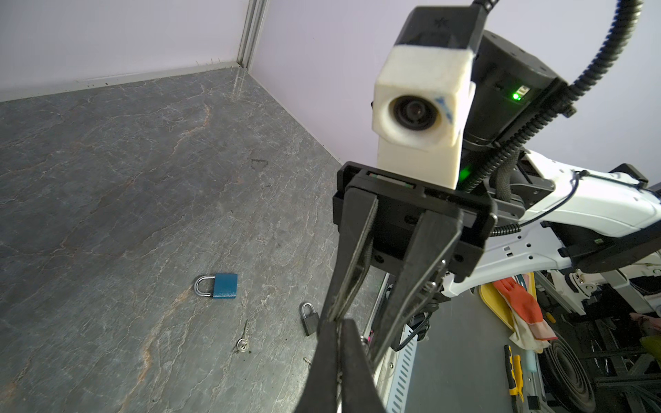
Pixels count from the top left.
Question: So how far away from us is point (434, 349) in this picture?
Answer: 0.548 m.

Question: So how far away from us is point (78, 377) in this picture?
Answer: 0.268 m.

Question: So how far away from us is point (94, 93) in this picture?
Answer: 0.449 m.

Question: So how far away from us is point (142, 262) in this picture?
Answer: 0.352 m.

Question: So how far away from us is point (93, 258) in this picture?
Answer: 0.326 m.

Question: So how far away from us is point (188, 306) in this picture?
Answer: 0.354 m.

